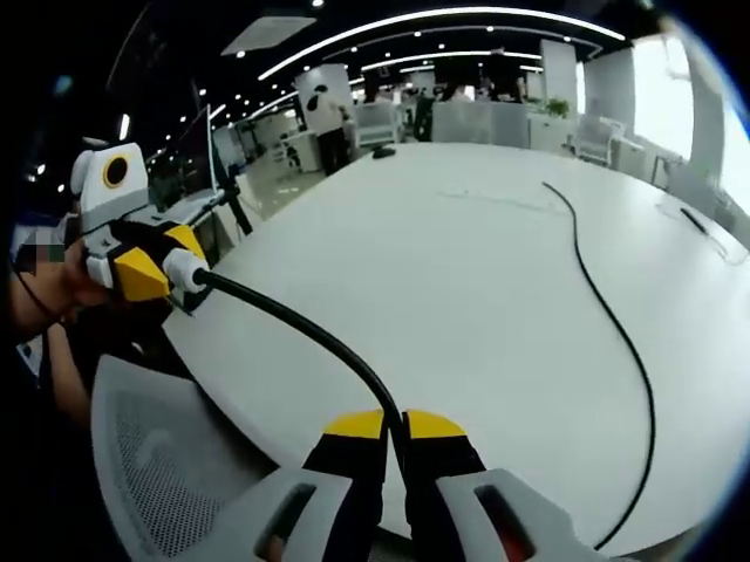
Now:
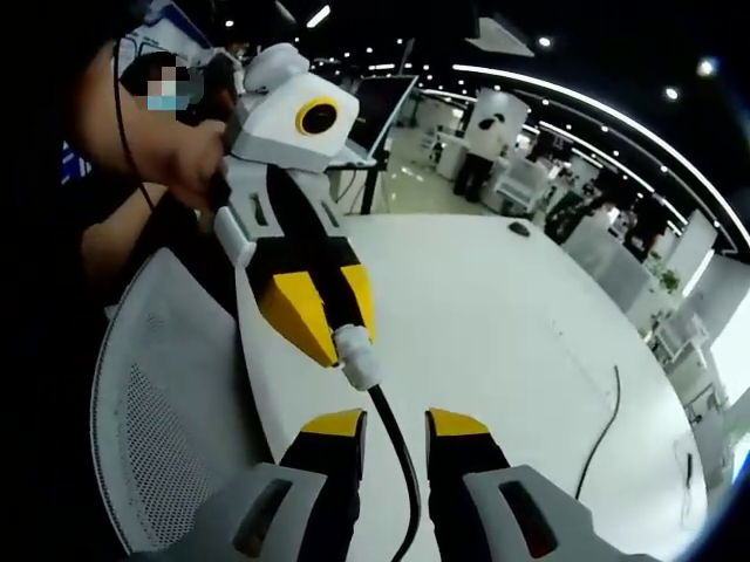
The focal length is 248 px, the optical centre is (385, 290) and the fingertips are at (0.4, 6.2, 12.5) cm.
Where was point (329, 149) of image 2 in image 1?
[139, 183]
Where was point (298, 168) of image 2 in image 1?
[128, 211]
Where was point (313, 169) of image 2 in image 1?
[138, 205]
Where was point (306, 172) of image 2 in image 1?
[135, 210]
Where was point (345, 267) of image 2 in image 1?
[168, 231]
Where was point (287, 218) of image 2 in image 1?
[124, 235]
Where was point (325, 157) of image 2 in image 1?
[140, 191]
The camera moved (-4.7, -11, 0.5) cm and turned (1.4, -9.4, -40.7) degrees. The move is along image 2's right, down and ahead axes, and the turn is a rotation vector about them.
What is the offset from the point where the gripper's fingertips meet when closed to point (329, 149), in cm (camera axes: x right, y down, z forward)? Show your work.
Match in image 1: (139, 183)
Lens distortion: too large to triangulate
Depth by eye ~ 14.0 cm
Right of the camera ~ -3.6 cm
Down from the camera ~ -9.2 cm
From the fingertips = (right, down, depth) - fingertips = (-3.6, -9.2, 14.0) - (0.4, 6.2, 12.5) = (-4.0, -15.4, 1.5) cm
If I closed now, would that point be between the fingertips? no
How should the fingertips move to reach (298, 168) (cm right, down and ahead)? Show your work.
Match in image 1: (128, 211)
Lens distortion: too large to triangulate
Depth by eye ~ 14.2 cm
Right of the camera ~ -5.8 cm
Down from the camera ~ -8.1 cm
From the fingertips = (right, down, depth) - fingertips = (-5.8, -8.1, 14.2) - (0.4, 6.2, 12.5) = (-6.2, -14.3, 1.7) cm
If I closed now, would that point be between the fingertips? no
